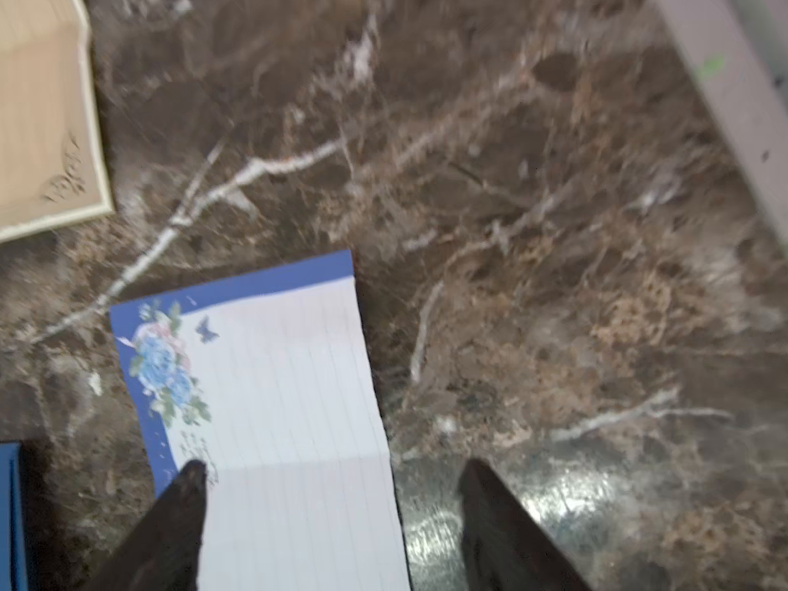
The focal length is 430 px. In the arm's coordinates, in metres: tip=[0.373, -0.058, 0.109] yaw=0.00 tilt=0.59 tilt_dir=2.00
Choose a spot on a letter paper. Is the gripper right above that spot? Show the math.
Letter paper: at (288, 406)
Spot straight below the gripper: (392, 382)
Error right in the image ≈ -0.047 m
Error up in the image ≈ -0.013 m
Image right, in the arm's axes = (cos(yaw), sin(yaw)) = (cos(0.00), sin(0.00)) = (1.000, 0.000)
Image up, in the arm's axes = (-sin(yaw), cos(yaw)) = (0.000, 1.000)
Move = error right × image right + error up × image up = -0.047 × (1.000, 0.000) + (-0.013) × (0.000, 1.000) = (-0.047, -0.013) m
Target = tip + move = (0.373, -0.058) + (-0.047, -0.013) = (0.326, -0.071) m
Length of the move = √((-0.047)² + (-0.013)²) = 0.049 m
Lined up (within 0.02 m)? 0.049 ≥ 0.02, so no
